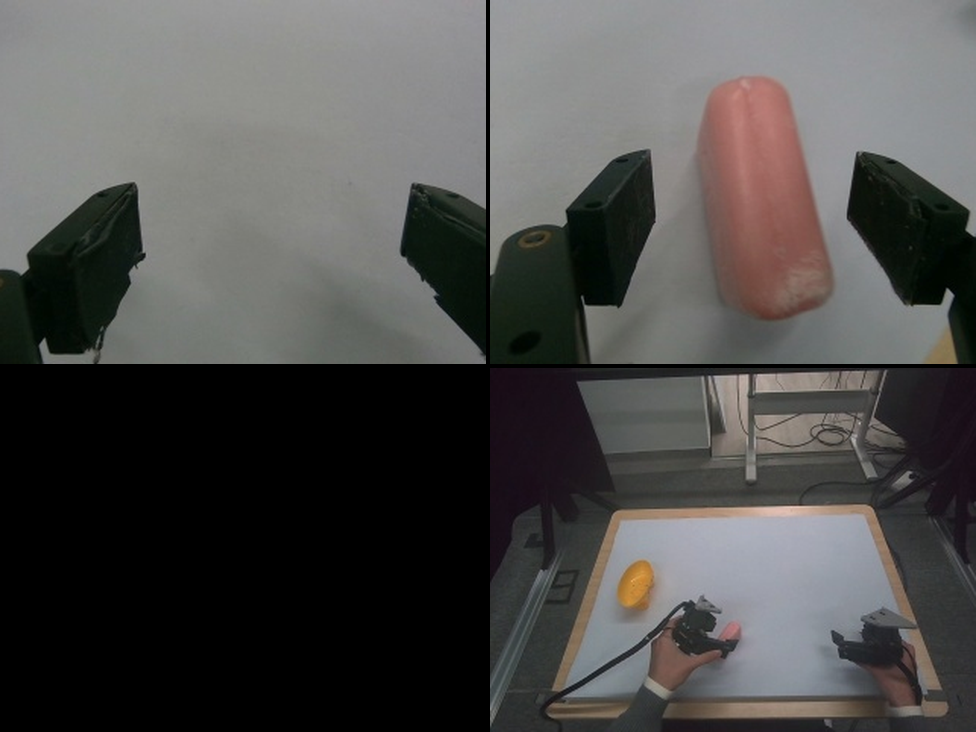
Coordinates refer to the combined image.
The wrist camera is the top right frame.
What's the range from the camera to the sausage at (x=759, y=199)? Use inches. around 3.8 in
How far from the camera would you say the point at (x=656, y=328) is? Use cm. around 13.2 cm
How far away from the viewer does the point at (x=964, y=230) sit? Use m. around 0.072 m
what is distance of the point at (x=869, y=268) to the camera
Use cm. around 15.4 cm
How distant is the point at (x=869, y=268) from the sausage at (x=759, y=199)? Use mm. around 87 mm
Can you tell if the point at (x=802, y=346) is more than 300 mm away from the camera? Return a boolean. false
